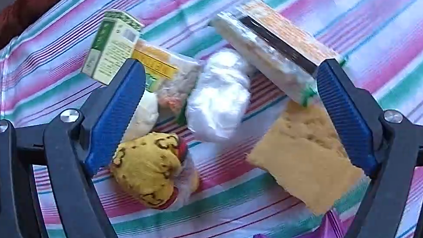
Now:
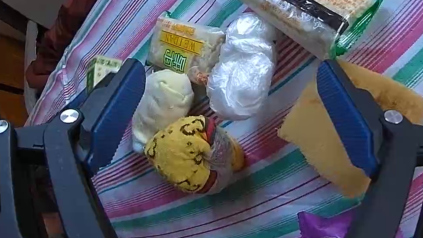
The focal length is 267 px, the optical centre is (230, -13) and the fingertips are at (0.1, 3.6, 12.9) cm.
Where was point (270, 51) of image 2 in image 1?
[247, 85]
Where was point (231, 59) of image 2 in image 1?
[211, 85]
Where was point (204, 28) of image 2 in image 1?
[178, 56]
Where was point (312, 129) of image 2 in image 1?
[282, 155]
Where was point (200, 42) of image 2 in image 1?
[173, 67]
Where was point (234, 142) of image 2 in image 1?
[195, 165]
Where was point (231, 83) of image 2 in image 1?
[212, 106]
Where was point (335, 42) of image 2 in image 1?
[308, 85]
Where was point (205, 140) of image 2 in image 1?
[176, 156]
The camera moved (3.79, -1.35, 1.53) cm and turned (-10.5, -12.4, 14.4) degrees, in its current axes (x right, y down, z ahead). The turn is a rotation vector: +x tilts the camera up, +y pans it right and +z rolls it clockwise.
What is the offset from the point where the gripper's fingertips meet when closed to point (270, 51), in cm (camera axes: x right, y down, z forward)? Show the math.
In image 1: (247, 85)
Lens distortion: small
Corrected for the turn = (247, 85) rotated by (10.5, 12.4, -14.4) degrees = (322, 21)
Shift in x = 322 - 270 = 52 px
Pixels from centre = 322 - 230 = 92 px
Depth = (focal length · move right - pixels from centre · move ahead) / shift = (267 · 3.79 - 92 · 1.53) / 52 = (1011.93 - 140.76) / 52 = 871.17 / 52 = 16.8 cm
Right of the camera = (x - centre x) · depth / focal length = (270 - 230) · 16.8 / 267 = 2.5 cm
Down from the camera = (y - centre y) · depth / focal length = (51 - (-13)) · 16.8 / 267 = 4.0 cm
From the fingertips = (right, down, depth) - fingertips = (2.5, 4.0, 16.8) - (0.1, 3.6, 12.9) = (2.4, 0.4, 3.9) cm
Between the fingers? no
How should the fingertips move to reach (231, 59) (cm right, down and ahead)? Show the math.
In image 1: (211, 85)
Lens distortion: small
Corrected for the turn = (211, 85) rotated by (10.5, 12.4, -14.4) degrees = (286, 28)
Shift in x = 286 - 231 = 55 px
Pixels from centre = 286 - 230 = 56 px
Depth = (focal length · move right - pixels from centre · move ahead) / shift = (267 · 3.79 - 56 · 1.53) / 55 = (1011.93 - 85.68) / 55 = 926.25 / 55 = 16.8 cm
Right of the camera = (x - centre x) · depth / focal length = (231 - 230) · 16.8 / 267 = 0.1 cm
Down from the camera = (y - centre y) · depth / focal length = (59 - (-13)) · 16.8 / 267 = 4.5 cm
From the fingertips = (right, down, depth) - fingertips = (0.1, 4.5, 16.8) - (0.1, 3.6, 12.9) = (0.0, 0.9, 3.9) cm
Between the fingers? no
